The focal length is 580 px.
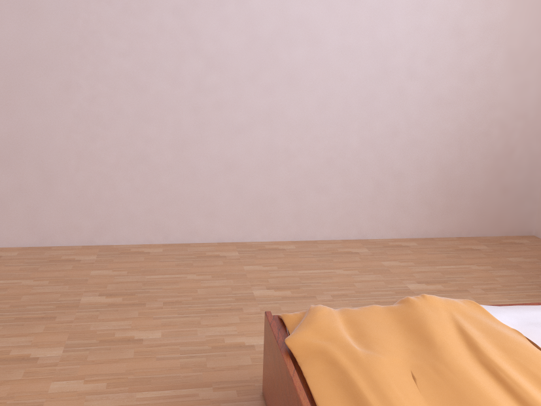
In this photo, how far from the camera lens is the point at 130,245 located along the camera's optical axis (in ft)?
11.7

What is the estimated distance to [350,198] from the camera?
3.76 m

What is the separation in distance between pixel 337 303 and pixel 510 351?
1216 mm

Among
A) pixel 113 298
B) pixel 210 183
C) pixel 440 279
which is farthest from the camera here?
pixel 210 183

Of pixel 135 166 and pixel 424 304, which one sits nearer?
pixel 424 304

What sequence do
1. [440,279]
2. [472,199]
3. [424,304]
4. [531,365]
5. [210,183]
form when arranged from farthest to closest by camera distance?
1. [472,199]
2. [210,183]
3. [440,279]
4. [424,304]
5. [531,365]

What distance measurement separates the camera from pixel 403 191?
3.81 metres

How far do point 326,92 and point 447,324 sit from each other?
2.09m

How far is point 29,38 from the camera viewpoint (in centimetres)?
321

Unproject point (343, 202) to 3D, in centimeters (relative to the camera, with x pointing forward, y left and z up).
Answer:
(375, -47, 1)

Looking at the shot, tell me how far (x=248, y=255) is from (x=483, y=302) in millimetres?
1337

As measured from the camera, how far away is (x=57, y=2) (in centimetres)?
320

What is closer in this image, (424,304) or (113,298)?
(424,304)

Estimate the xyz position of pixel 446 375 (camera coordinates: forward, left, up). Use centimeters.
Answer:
(148, -45, -44)

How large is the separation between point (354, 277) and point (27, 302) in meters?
1.63

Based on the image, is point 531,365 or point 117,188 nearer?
point 531,365

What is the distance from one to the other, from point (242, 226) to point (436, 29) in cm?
173

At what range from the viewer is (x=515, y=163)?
12.8ft

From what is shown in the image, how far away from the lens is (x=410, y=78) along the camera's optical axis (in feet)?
12.0

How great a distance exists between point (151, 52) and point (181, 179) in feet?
2.50

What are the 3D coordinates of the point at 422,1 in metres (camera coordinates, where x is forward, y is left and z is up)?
(3.54, -0.93, 1.24)

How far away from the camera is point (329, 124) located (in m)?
3.62

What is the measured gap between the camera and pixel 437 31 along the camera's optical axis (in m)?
3.60
